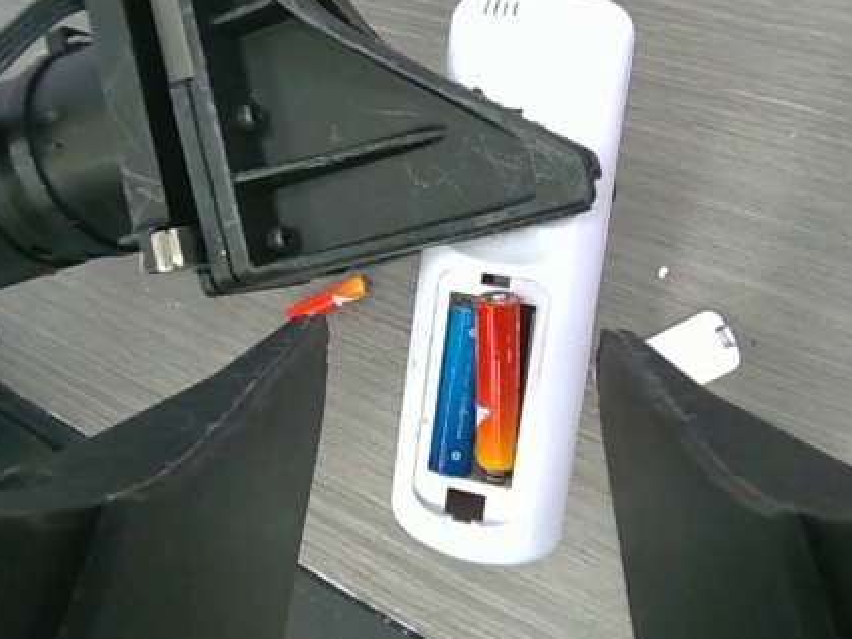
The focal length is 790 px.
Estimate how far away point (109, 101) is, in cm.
18.0
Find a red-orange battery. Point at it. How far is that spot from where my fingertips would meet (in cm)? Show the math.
Where the fingertips would meet: at (459, 345), depth ≈ 14.9 cm
Red-orange battery: at (496, 309), depth ≈ 18.0 cm
Ahead = object depth − fingertip depth = 18.0 − 14.9 = 3.1 cm
Right of the fingertips ≈ 0.8 cm
Down from the fingertips ≈ -0.4 cm
Distance = √(ahead² + right² + down²) = √(3.1² + 0.8² + (-0.4)²) = 3.2 cm
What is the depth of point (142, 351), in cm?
41.6
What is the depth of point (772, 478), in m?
0.08
